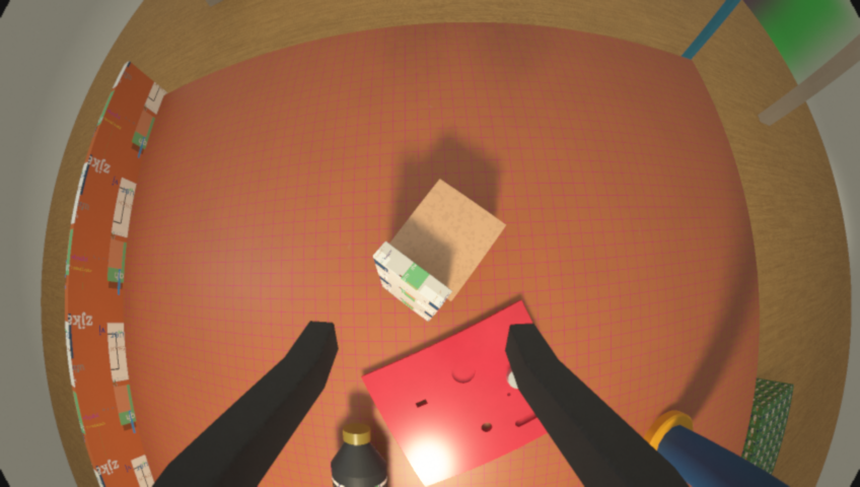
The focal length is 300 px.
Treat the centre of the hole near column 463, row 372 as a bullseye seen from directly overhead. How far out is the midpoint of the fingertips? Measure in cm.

7 cm

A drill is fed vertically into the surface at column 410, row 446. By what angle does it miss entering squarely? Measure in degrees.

0°

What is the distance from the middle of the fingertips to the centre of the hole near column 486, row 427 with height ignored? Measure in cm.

15 cm

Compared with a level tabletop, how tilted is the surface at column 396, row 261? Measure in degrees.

13°

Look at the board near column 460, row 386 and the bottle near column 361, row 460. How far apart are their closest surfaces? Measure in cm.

2 cm

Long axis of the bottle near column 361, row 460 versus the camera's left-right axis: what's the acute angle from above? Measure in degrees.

89°

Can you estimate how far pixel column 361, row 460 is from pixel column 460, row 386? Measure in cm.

13 cm

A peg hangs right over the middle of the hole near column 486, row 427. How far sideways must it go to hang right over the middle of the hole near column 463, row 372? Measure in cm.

7 cm

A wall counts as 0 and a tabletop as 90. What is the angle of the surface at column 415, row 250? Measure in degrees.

90°

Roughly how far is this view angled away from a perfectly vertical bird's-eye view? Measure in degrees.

10°

